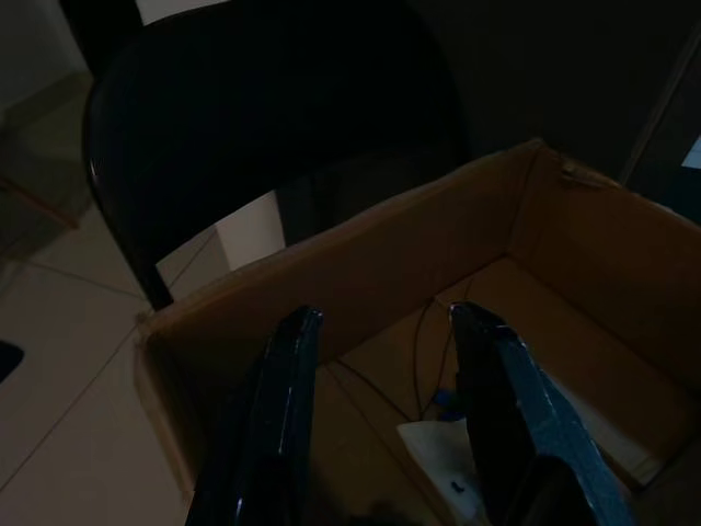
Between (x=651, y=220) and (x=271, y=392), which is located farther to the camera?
(x=651, y=220)

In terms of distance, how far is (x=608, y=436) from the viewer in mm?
412

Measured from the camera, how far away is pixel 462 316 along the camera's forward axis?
0.357 ft

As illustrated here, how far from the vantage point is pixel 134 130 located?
0.375 meters

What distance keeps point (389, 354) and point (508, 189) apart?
218mm

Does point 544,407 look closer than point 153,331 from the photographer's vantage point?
Yes

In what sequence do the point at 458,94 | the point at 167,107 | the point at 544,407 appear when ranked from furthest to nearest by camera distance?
the point at 458,94 → the point at 167,107 → the point at 544,407

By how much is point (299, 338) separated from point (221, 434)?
0.083 ft

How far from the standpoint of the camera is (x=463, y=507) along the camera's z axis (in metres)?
0.373

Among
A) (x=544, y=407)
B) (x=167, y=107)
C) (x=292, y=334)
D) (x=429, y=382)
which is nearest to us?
(x=544, y=407)

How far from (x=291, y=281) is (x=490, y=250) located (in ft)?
0.886

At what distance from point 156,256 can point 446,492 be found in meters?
0.323

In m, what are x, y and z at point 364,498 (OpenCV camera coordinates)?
(0.009, 0.208, 0.393)

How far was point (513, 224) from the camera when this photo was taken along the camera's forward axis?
529 millimetres

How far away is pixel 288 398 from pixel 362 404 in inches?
15.57

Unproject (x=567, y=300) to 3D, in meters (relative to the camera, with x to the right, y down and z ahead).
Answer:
(0.247, 0.046, 0.519)

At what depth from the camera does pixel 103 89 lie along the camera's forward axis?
1.219ft

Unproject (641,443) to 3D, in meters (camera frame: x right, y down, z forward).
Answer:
(0.261, 0.166, 0.408)

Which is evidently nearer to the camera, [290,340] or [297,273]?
[290,340]

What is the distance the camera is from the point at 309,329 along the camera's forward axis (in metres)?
0.098

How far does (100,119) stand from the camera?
368mm

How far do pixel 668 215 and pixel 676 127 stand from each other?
0.610 ft

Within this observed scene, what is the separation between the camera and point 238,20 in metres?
0.417
